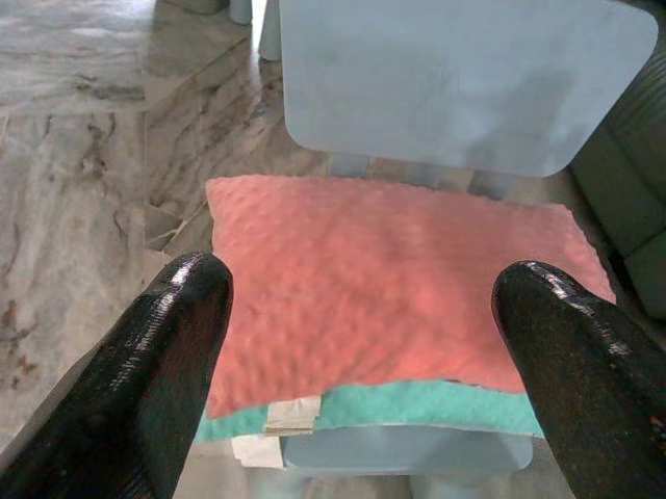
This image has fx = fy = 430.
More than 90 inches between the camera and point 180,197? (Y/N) N
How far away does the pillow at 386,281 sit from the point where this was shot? About 15.3 inches.
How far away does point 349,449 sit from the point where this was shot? Maybe 18.4 inches.
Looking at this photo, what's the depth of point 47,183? 38.5 inches.
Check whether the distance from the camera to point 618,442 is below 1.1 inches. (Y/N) N
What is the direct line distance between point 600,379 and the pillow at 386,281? Somewhere around 12.6 inches.
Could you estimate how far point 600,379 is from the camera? 2.6 inches.
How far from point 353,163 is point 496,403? They're about 12.3 inches apart.
